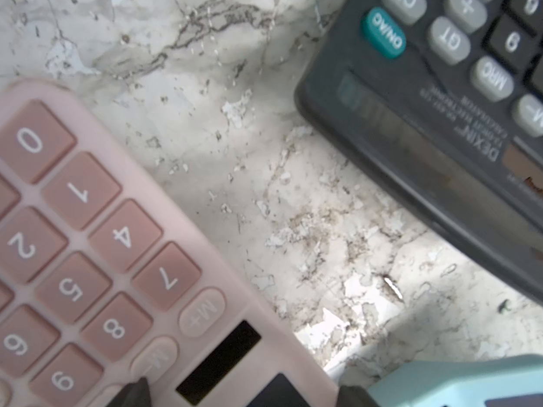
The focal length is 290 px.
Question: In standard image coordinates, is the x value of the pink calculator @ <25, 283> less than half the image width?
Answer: yes

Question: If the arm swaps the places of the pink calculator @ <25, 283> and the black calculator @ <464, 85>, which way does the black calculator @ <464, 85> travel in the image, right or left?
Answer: left

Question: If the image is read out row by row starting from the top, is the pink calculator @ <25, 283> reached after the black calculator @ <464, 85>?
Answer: yes

